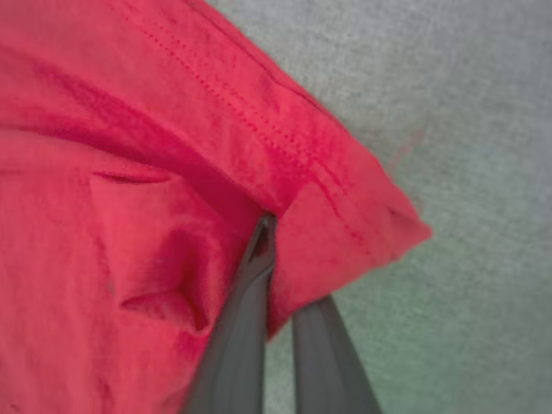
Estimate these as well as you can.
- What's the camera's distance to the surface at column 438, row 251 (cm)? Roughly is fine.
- Estimated at 10 centimetres.
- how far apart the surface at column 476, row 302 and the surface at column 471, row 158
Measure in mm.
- Close to 51 millimetres.
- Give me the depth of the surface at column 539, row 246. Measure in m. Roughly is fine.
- Looks like 0.10 metres.
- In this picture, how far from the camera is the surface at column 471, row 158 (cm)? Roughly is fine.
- Maybe 9 centimetres.
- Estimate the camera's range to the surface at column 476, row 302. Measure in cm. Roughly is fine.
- 10 centimetres, roughly.
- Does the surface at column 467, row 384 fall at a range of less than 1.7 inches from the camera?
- No.
